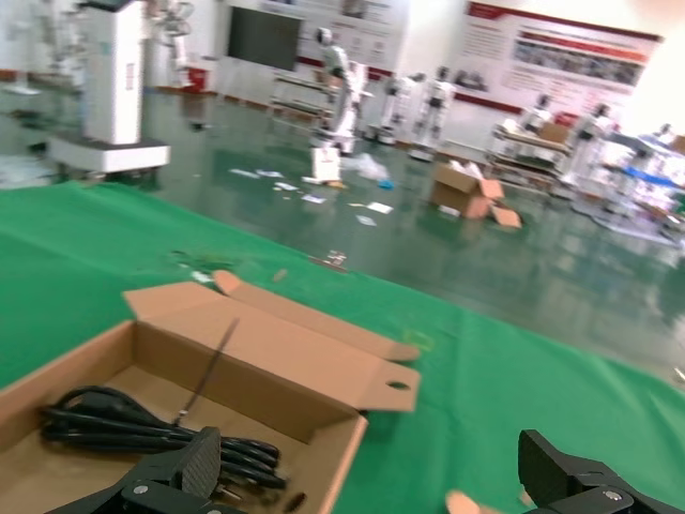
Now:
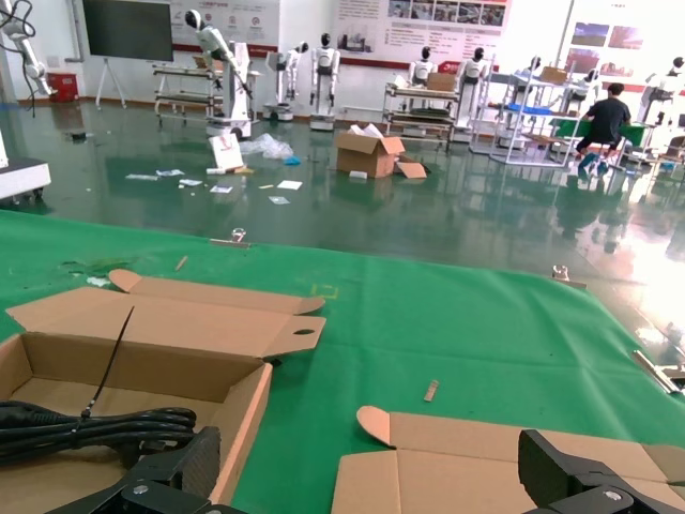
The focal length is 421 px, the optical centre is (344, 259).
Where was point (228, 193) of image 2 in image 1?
[319, 203]
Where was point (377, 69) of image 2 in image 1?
[488, 108]
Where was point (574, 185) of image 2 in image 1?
[682, 267]
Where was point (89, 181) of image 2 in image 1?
[197, 168]
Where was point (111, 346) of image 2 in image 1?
[210, 355]
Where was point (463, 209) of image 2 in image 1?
[551, 267]
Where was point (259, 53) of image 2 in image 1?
[375, 75]
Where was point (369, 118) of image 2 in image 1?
[470, 156]
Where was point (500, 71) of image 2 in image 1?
[621, 131]
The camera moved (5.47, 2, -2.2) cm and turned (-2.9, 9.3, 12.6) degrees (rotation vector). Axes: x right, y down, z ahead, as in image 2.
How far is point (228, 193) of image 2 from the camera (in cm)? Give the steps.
In image 1: (319, 203)
Lens distortion: small
With the camera's turn undone = (319, 203) rotated by (2.9, -9.3, -12.6) degrees = (235, 194)
Shift in x = 235 - 228 = 7 px, too small to triangulate
Depth ~ 344.0 cm
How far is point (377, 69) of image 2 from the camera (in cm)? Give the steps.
In image 1: (488, 108)
Lens distortion: small
With the camera's turn undone = (488, 108) rotated by (2.9, -9.3, -12.6) degrees = (380, 69)
Shift in x = 380 - 377 = 3 px, too small to triangulate
Depth ~ 540.4 cm
